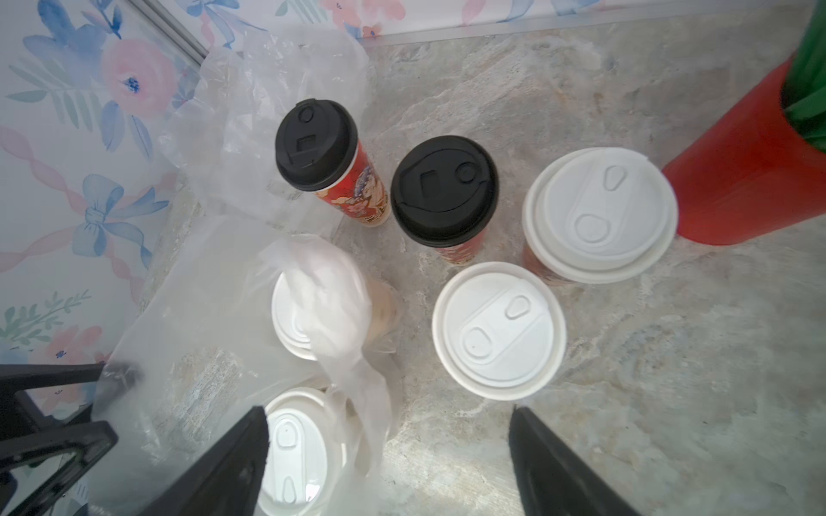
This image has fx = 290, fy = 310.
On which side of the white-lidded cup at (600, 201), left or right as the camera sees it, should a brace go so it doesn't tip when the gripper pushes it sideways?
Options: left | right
right
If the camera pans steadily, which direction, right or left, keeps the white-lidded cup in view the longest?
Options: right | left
right
